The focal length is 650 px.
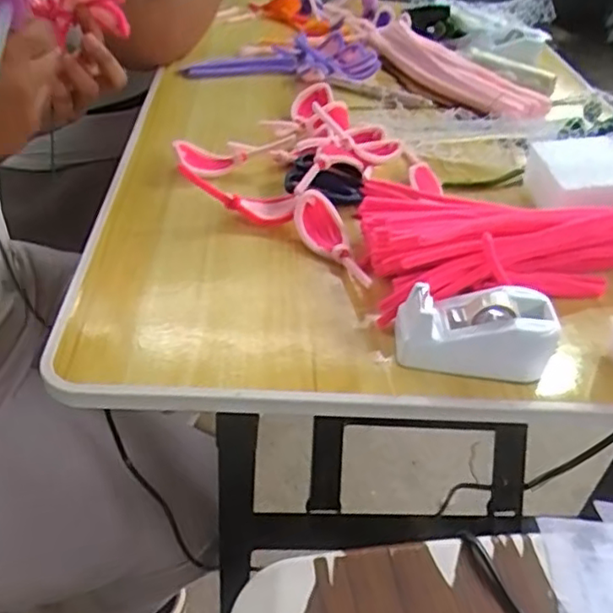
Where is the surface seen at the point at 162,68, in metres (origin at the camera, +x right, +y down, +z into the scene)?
(-0.184, -0.304, 0.833)

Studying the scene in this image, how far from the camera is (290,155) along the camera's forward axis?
64.5 centimetres

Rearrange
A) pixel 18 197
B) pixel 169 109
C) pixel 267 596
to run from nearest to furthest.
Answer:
1. pixel 267 596
2. pixel 169 109
3. pixel 18 197

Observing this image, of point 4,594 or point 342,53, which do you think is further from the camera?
point 342,53

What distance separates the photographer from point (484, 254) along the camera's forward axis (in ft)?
1.54

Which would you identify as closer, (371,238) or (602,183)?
(371,238)

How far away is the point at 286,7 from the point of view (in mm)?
989

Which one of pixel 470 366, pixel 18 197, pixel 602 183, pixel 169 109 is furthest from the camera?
pixel 18 197

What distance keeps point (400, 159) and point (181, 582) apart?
0.54 meters

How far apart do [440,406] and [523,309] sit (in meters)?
0.09

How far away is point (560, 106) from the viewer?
758mm

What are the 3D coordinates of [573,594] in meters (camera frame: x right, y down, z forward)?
(0.143, 0.154, 0.349)

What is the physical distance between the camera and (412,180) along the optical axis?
618 millimetres

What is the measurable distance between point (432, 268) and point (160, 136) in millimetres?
327

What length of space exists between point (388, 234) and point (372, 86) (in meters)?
0.40

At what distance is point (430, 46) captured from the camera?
85.5 cm

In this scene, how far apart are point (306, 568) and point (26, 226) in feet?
2.91

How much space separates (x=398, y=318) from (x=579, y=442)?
553 millimetres

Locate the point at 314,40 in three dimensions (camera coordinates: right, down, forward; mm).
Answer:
(11, -354, 867)

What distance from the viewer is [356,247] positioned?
533 mm

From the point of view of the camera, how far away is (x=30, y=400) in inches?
25.41

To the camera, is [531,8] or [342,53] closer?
[342,53]

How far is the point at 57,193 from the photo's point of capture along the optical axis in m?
1.06
